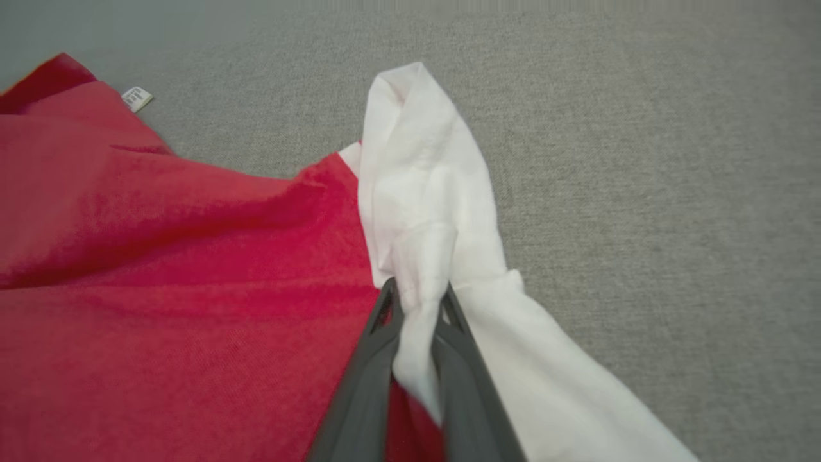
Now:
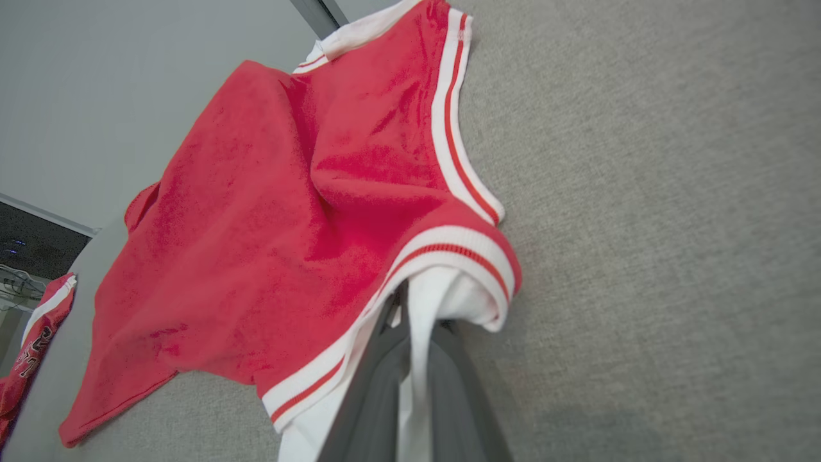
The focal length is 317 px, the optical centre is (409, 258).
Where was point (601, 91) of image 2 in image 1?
[681, 201]
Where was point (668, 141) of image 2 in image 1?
[756, 309]
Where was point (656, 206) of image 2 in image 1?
[734, 401]
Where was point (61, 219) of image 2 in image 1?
out of view
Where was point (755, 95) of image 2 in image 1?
out of view
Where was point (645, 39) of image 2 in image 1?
[736, 153]
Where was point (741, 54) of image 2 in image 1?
out of view
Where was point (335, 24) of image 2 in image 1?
out of view
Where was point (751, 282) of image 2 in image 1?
out of view
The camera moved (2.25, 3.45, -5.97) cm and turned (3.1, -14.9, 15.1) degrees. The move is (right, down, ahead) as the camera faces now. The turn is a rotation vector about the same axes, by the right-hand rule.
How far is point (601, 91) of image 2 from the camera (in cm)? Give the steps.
Match in image 1: (681, 201)
Lens distortion: small
With the camera's turn undone = (681, 201) rotated by (-3.1, 14.9, -15.1) degrees = (828, 101)
Parallax in x = 828 - 601 = 227 px
Pixels from centre = 828 - 409 = 419 px
Depth = (focal length · move right - pixels from centre · move ahead) / parallax = (317 · 2.25 - 419 · (-5.97)) / 227 = (713.25 - (-2501.43)) / 227 = 3214.68 / 227 = 14.2 cm
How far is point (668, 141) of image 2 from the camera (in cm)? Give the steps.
Match in image 1: (756, 309)
Lens distortion: too large to triangulate
Depth by eye ≈ 11.9 cm
